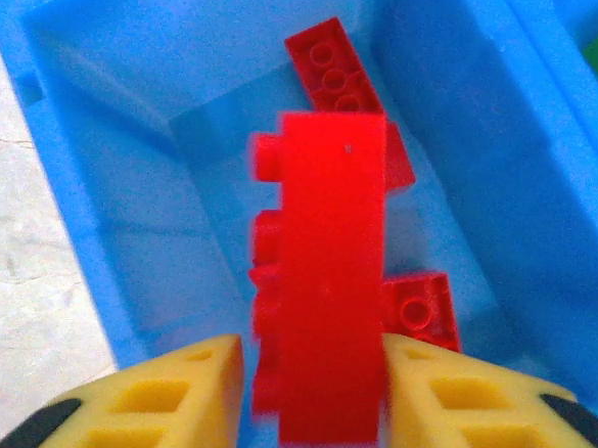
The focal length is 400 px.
Q1. To hold on to the blue bin near x=84, y=213 for as long as possible while panning, which way should the camera go, left or right?
A1. left

Q2. In the picture, is moving to the blue bin near x=84, y=213 from the centre a move towards or away from the right edge?
A2. away from

